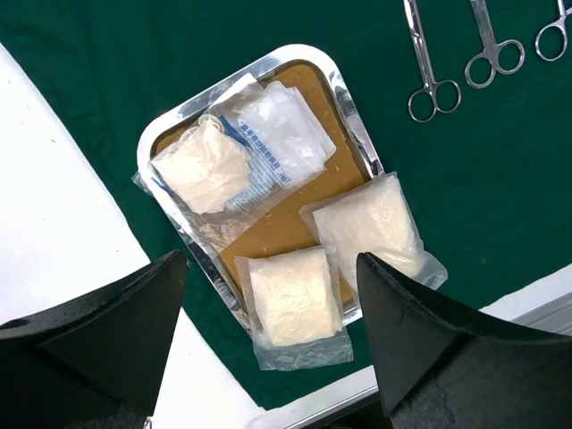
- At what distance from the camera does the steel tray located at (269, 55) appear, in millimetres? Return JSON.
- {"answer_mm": 279}
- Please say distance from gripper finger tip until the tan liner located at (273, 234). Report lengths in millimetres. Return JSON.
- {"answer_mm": 184}
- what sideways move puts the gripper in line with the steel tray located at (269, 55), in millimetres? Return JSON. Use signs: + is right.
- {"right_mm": -10}
